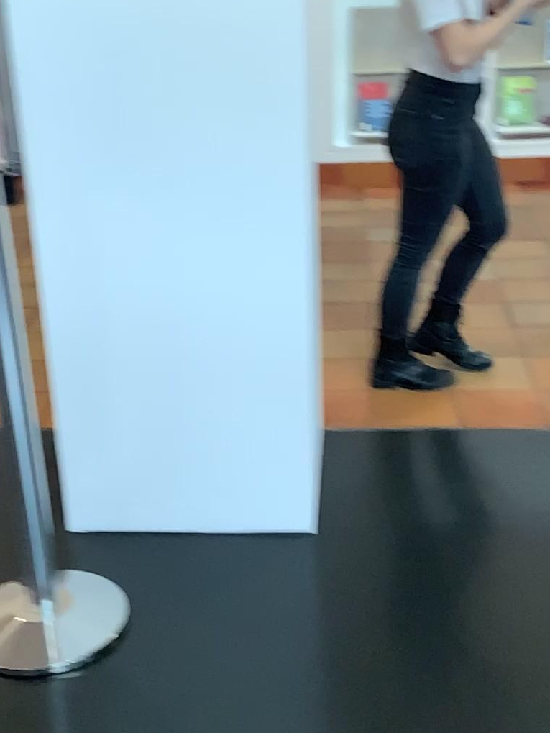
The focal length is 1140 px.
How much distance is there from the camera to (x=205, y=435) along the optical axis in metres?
2.70

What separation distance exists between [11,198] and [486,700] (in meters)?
1.32

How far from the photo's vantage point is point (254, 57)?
234cm

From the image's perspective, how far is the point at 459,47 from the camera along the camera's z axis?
2.96m

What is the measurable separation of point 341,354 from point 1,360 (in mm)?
1769

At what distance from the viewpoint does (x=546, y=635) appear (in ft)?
7.94

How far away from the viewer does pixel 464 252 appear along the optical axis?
333 centimetres

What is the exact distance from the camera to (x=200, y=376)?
8.67 feet

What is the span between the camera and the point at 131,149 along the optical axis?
2.45 metres

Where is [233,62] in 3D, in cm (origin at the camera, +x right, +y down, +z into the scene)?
(-9, -63, 235)

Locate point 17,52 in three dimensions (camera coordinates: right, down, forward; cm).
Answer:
(-53, -65, 235)

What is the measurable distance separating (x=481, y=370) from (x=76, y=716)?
1875 millimetres

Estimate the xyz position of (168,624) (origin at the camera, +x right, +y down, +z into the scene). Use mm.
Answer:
(-230, 557, 2488)

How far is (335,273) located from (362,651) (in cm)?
241

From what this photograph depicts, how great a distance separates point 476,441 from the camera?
325cm

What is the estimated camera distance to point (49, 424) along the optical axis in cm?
263
